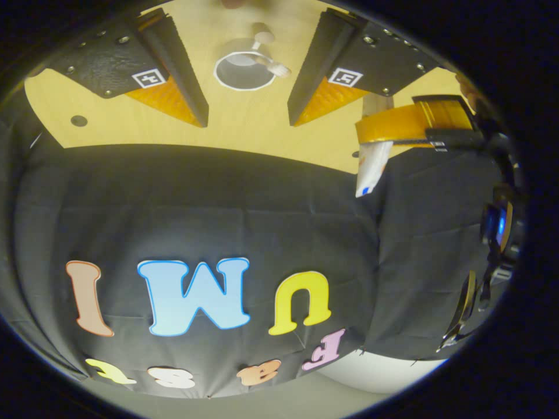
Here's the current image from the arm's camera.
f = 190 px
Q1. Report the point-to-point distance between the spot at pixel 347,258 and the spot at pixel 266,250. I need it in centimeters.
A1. Best guess: 46.2 cm.

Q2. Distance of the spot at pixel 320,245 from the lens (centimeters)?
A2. Roughly 78.7 cm from the viewpoint.

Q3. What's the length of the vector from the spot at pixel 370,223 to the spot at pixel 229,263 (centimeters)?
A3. 82.8 cm or so.

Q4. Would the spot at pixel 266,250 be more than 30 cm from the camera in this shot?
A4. yes

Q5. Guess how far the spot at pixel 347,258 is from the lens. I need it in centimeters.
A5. Around 86.7 cm.

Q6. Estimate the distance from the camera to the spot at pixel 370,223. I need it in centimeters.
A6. I'd say 100.2 cm.

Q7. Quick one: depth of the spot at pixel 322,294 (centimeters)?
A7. Close to 76.0 cm.

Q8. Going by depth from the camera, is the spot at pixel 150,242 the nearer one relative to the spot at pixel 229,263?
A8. yes

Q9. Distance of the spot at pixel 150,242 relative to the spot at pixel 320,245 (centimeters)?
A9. I get 65.0 cm.

